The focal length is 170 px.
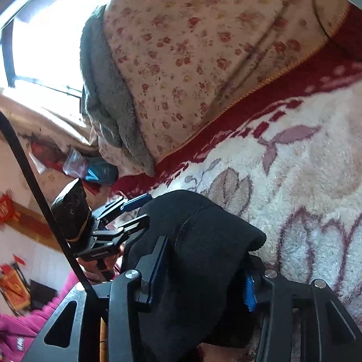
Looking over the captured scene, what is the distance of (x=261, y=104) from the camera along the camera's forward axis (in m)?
0.239

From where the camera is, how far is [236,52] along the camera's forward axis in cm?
24.3

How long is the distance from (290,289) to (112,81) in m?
0.673

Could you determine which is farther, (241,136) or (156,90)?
(156,90)

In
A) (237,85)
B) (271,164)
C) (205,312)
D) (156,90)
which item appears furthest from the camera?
(156,90)

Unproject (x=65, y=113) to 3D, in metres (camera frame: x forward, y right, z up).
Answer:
(1.023, -0.886, 0.536)

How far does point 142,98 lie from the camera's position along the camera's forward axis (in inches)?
20.19

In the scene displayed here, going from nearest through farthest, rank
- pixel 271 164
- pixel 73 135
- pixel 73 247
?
pixel 271 164 < pixel 73 247 < pixel 73 135

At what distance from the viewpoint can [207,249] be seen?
0.093 m

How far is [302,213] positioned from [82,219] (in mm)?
291

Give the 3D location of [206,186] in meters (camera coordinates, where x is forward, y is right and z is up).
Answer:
(0.238, 0.035, -0.008)

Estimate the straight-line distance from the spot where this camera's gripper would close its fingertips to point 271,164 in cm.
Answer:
10.2

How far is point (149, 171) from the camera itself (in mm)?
669

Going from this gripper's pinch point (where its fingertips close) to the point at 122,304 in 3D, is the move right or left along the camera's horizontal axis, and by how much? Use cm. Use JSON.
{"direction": "left", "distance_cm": 3.8}

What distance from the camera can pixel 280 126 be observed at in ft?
0.547

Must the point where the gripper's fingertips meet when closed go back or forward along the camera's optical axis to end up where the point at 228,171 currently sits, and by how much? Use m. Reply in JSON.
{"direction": "forward", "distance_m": 0.088}

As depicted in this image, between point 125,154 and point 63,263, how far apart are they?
189.3 centimetres

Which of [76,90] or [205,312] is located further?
[76,90]

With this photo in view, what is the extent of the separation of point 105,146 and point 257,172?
0.980m

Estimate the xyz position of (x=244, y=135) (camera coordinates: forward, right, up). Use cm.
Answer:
(23.1, 8.9, 6.8)

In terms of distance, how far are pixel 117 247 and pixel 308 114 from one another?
0.283m

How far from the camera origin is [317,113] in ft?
0.399

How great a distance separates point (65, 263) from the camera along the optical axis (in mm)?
1619

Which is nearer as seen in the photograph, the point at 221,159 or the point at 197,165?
the point at 221,159

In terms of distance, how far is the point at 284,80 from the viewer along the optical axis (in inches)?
8.19

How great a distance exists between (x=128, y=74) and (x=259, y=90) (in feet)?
1.384

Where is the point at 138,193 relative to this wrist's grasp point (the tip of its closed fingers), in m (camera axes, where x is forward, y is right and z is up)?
(0.641, -0.206, -0.008)
